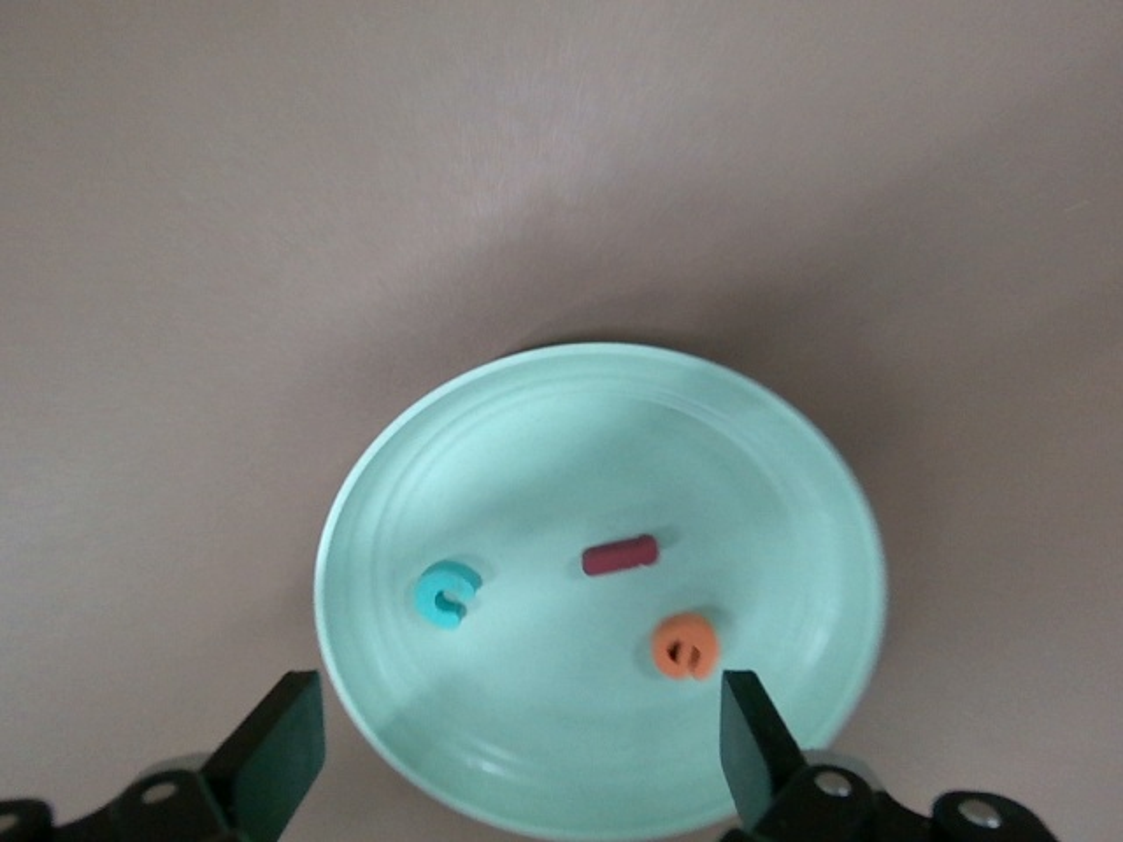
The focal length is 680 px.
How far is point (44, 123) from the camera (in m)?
0.215
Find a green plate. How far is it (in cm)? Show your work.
Pixel: (527, 441)
Endpoints: (314, 592), (885, 592)
Apparent size = 885 - 314 = 571 px
Real size ≈ 19.6 cm
Distance = focal length * real size / apparent size = 680 * 19.6 / 571 = 23.3 cm
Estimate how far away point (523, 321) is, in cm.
23.3
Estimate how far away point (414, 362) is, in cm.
23.7
